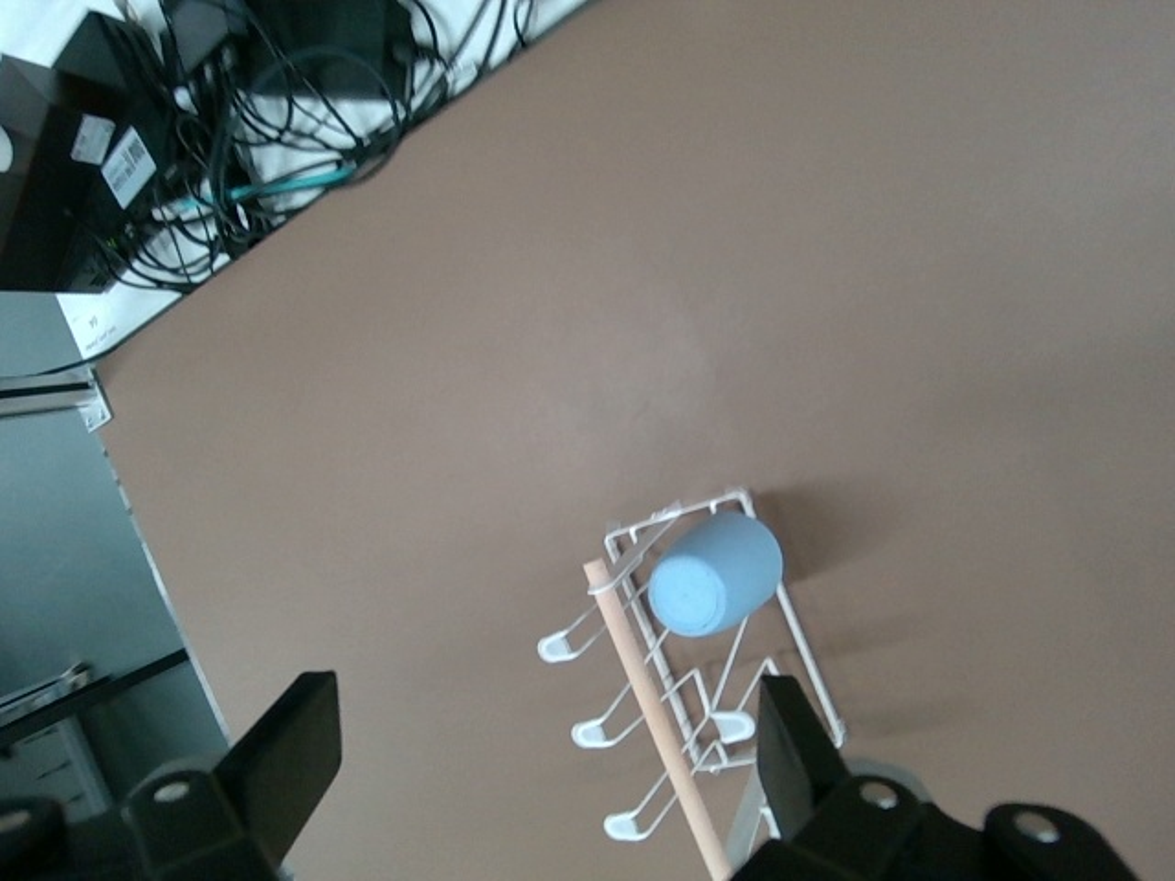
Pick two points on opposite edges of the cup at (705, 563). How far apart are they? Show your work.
Physical size ≈ 6.4 cm
Edges: (683, 536), (746, 615)
Size in pixels = √((746 - 683)² + (615 - 536)²) = 101 px
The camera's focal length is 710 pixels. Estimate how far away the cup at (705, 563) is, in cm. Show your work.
Distance from the camera = focal length · physical size / size in pixels = 710 · 6.4 / 101 = 45.0 cm
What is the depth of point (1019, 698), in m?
0.539
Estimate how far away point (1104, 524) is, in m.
0.497
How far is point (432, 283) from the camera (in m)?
0.672
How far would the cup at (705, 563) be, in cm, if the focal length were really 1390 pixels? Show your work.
Distance from the camera = focal length · physical size / size in pixels = 1390 · 6.4 / 101 = 88.1 cm
